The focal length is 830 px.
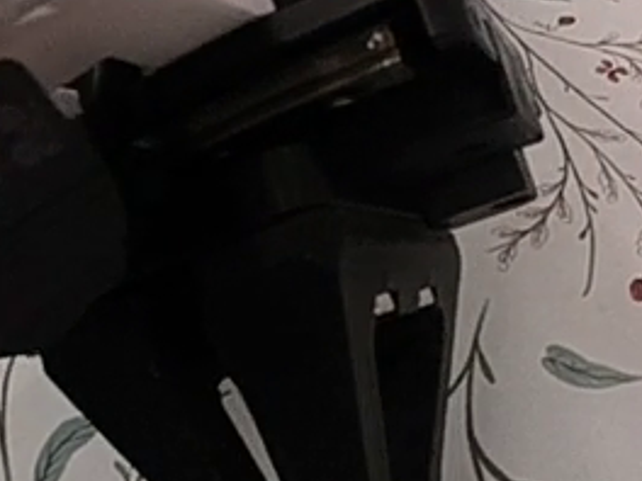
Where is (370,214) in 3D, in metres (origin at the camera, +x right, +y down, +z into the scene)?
(0.007, -0.004, 0.117)

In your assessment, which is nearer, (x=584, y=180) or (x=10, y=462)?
(x=10, y=462)

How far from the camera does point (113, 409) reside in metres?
0.119

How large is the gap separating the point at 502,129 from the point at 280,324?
0.046 meters

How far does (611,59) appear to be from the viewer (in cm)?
28.9

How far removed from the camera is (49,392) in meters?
0.202

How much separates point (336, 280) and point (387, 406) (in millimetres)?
51

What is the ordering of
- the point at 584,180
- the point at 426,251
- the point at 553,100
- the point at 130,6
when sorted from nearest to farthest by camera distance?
1. the point at 130,6
2. the point at 426,251
3. the point at 584,180
4. the point at 553,100

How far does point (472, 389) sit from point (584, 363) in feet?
0.102

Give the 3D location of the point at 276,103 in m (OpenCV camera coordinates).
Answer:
(-0.006, -0.019, 0.112)

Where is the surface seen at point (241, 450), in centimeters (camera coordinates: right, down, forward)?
(-1.2, 3.2, 12.4)

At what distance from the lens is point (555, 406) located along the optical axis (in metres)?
0.195

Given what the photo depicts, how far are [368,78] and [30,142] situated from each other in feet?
0.177

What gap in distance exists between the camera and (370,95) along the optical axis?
0.113 m

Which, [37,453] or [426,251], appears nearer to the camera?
[426,251]

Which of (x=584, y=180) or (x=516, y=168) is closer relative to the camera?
(x=516, y=168)

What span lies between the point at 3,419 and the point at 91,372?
0.309 ft

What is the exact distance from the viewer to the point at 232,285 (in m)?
0.107

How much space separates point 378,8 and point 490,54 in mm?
16

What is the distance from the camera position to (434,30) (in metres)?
0.102

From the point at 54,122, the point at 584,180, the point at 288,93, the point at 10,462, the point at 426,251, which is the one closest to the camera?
the point at 54,122

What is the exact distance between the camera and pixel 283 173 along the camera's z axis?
10.6 cm

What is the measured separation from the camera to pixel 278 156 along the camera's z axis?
0.107m
